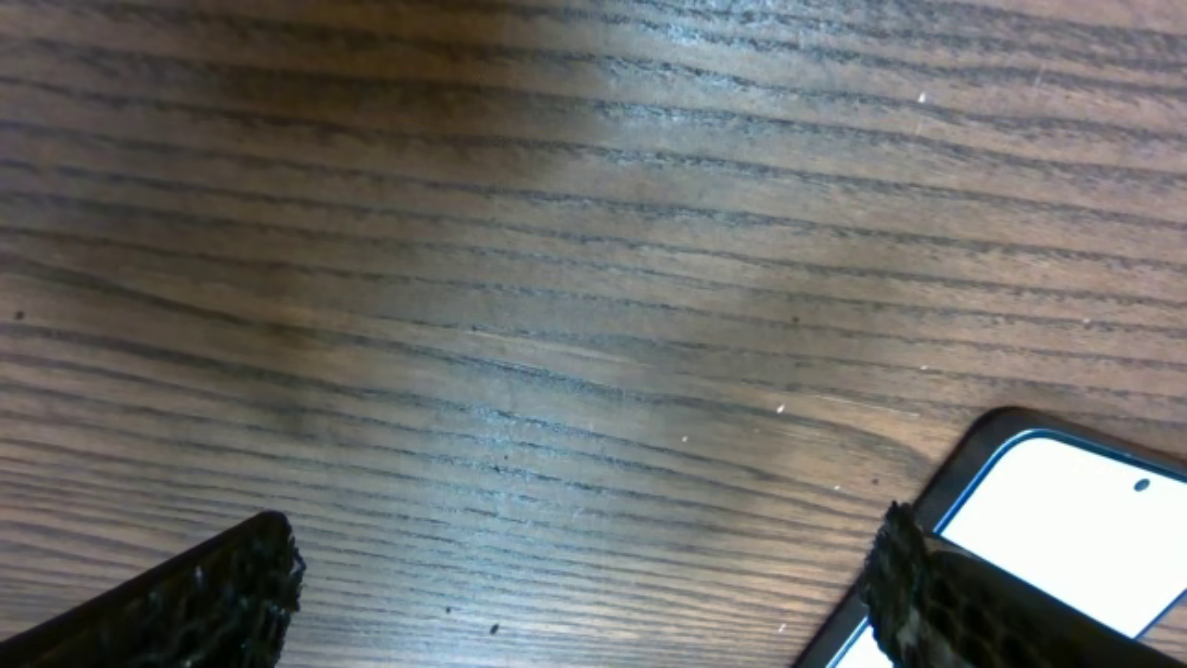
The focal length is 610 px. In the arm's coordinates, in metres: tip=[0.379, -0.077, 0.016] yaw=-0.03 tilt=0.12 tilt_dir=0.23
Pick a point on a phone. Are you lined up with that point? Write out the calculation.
Phone: at (1048, 498)
Spot straight below the gripper: (576, 460)
Gap right in the image ≈ 0.097 m
Gap up in the image ≈ -0.012 m
Image right, in the arm's axes = (cos(yaw), sin(yaw)) = (cos(-0.03), sin(-0.03)) = (1.000, -0.030)
Image up, in the arm's axes = (-sin(yaw), cos(yaw)) = (0.030, 1.000)
Move = gap right × image right + gap up × image up = 0.097 × (1.000, -0.030) + (-0.012) × (0.030, 1.000) = (0.097, -0.015) m
Target = tip + move = (0.379, -0.077) + (0.097, -0.015) = (0.476, -0.092) m
Distance to move = √(0.097² + (-0.015)²) = 0.098 m
Lined up (within 0.02 m)? 0.098 ≥ 0.02, so no
